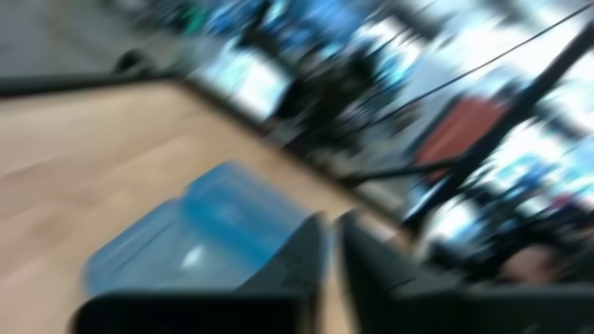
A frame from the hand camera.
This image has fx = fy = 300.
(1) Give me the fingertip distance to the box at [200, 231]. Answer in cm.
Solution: 31.7 centimetres
